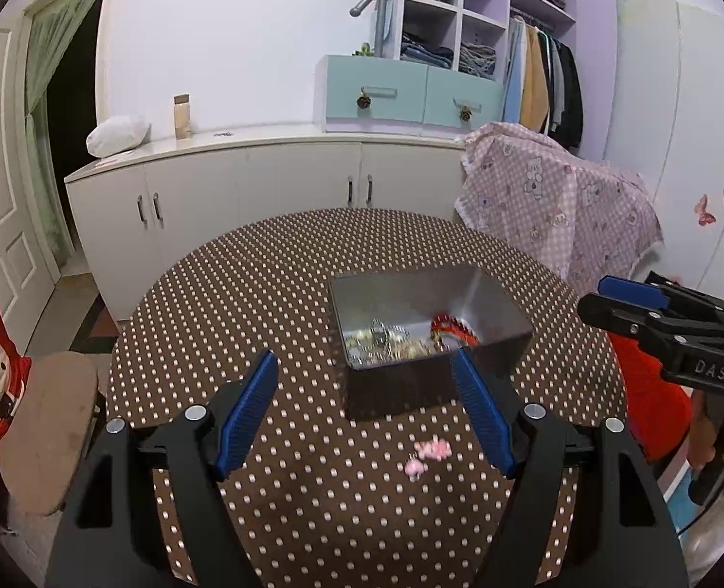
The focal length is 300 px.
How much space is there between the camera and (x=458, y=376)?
4.28 inches

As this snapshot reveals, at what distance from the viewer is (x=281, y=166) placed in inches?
34.44

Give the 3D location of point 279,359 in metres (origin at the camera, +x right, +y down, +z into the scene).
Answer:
(-0.070, 0.056, 0.245)

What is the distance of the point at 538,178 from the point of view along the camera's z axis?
75.2 cm

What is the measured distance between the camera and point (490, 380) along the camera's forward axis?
8.9 cm

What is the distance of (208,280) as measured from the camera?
1.066ft

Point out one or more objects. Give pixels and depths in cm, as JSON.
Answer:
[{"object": "round table", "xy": [266, 286], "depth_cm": 32.3}, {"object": "open metal tin", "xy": [429, 315], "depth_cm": 28.7}]

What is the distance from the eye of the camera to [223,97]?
1.016 meters

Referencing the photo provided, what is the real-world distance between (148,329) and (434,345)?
283 millimetres

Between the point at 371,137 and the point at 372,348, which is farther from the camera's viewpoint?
the point at 371,137

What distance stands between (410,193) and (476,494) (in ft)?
3.347

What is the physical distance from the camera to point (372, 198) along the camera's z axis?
1.023m

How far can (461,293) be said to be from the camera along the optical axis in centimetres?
27.9

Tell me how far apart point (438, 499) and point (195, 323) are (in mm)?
262

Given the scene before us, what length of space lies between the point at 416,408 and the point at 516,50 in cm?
136.3

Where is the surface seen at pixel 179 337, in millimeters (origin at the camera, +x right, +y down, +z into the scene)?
(-176, 44, 250)

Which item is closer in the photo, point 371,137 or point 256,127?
point 371,137

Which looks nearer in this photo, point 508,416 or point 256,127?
point 508,416
